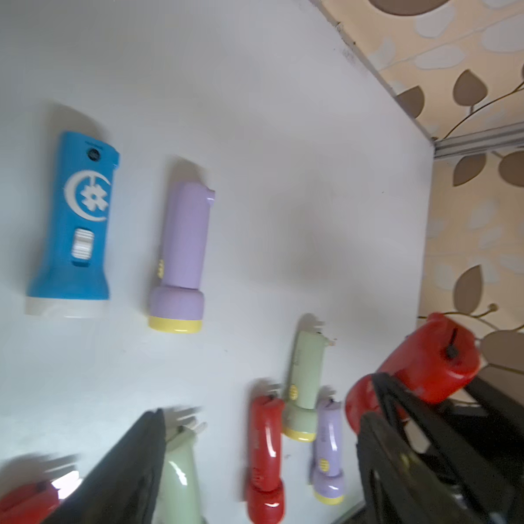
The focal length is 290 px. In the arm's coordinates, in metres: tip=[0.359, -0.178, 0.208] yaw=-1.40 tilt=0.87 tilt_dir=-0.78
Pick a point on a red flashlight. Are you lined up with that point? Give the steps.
Red flashlight: at (264, 494)
Going straight down, the gripper lands at: (95, 329)
Error right in the image ≈ 0.158 m
Error up in the image ≈ -0.191 m
Image right, in the arm's axes = (cos(yaw), sin(yaw)) = (cos(-1.40), sin(-1.40)) = (0.170, -0.985)
Image up, in the arm's axes = (-sin(yaw), cos(yaw)) = (0.985, 0.170)
Move = error right × image right + error up × image up = 0.158 × (0.170, -0.985) + (-0.191) × (0.985, 0.170) = (-0.161, -0.188) m
New position = tip + move = (0.359, -0.178) + (-0.161, -0.188) = (0.198, -0.366) m
Length of the move = √((-0.161)² + (-0.188)²) = 0.248 m
Lined up (within 0.02 m)? 0.248 ≥ 0.02, so no
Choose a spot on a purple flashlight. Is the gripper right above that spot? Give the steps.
Purple flashlight: at (177, 299)
Going straight down, the gripper lands at: (95, 329)
Error right in the image ≈ 0.049 m
Error up in the image ≈ 0.021 m
Image right, in the arm's axes = (cos(yaw), sin(yaw)) = (cos(-1.40), sin(-1.40)) = (0.170, -0.985)
Image up, in the arm's axes = (-sin(yaw), cos(yaw)) = (0.985, 0.170)
Move = error right × image right + error up × image up = 0.049 × (0.170, -0.985) + 0.021 × (0.985, 0.170) = (0.029, -0.045) m
New position = tip + move = (0.359, -0.178) + (0.029, -0.045) = (0.388, -0.223) m
Length of the move = √(0.029² + (-0.045)²) = 0.054 m
Lined up (within 0.02 m)? 0.054 ≥ 0.02, so no
